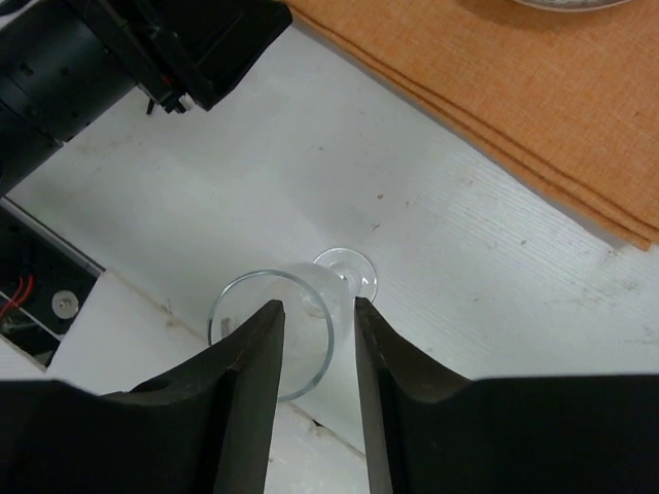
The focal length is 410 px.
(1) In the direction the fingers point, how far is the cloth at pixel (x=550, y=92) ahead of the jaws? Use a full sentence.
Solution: Looking down the gripper's axis, the fingertips are behind the cloth at pixel (x=550, y=92) by 22.8 centimetres.
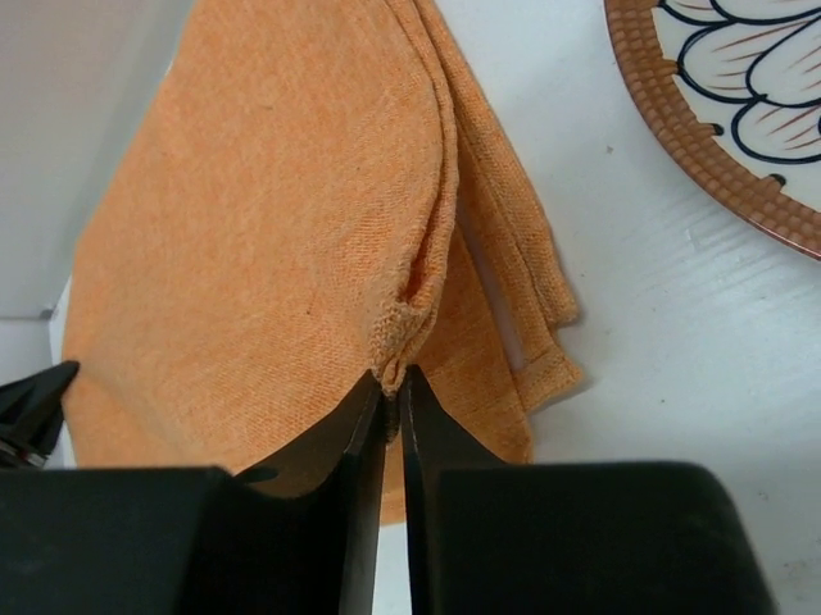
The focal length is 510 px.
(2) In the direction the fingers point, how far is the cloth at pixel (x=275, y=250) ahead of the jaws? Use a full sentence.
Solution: Looking down the gripper's axis, the fingertips are behind the cloth at pixel (x=275, y=250) by 14.0 centimetres.
